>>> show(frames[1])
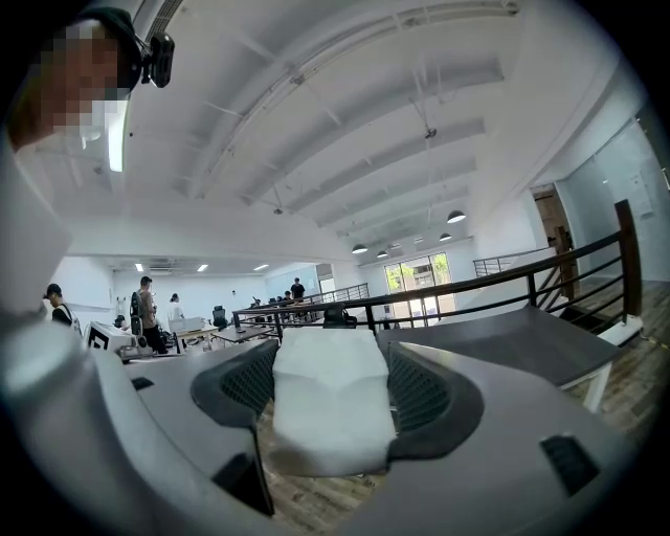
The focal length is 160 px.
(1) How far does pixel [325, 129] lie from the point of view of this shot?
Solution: approx. 2.29 metres
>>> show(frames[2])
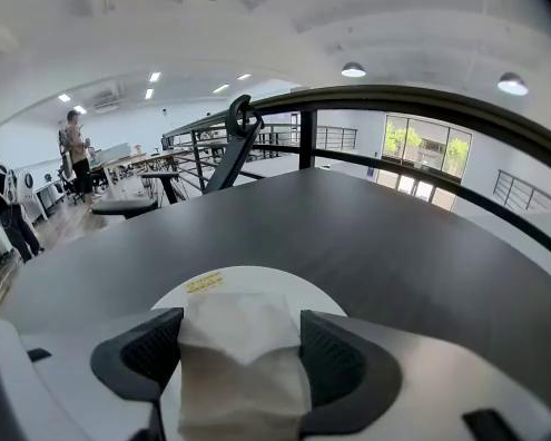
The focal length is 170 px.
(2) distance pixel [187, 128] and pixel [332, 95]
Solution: approx. 1.61 metres
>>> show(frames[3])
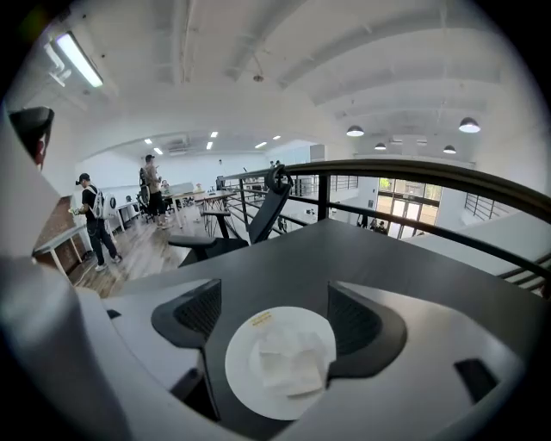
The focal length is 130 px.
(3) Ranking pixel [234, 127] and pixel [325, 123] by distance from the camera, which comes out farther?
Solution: pixel [325, 123]
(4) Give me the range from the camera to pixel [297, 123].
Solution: approx. 3.80 metres
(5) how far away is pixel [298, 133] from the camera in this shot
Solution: approx. 3.97 metres
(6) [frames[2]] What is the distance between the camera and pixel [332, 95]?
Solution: approx. 0.46 metres
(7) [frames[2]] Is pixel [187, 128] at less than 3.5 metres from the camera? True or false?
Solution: true
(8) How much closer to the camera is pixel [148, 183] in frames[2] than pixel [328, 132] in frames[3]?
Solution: 1.61 metres
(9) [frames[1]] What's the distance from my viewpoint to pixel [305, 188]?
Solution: approx. 4.09 metres
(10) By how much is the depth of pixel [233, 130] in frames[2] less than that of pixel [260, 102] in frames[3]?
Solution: 2.37 metres
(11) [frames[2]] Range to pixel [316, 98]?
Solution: approx. 0.50 metres
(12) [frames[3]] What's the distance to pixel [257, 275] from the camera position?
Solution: approx. 0.28 metres
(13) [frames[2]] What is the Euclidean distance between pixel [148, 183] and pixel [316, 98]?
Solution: approx. 3.80 metres
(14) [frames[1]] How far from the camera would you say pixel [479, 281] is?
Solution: approx. 1.02 metres
